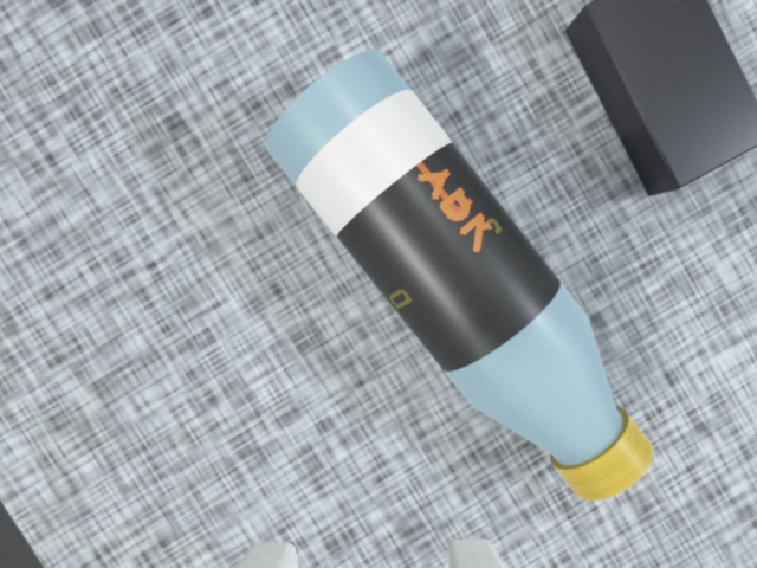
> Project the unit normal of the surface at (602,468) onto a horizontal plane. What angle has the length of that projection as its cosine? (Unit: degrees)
75
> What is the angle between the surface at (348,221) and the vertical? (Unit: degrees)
41
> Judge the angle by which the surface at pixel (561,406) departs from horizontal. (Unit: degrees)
21
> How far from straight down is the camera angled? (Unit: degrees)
2
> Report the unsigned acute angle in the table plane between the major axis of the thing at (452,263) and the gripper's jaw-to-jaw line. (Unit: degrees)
54
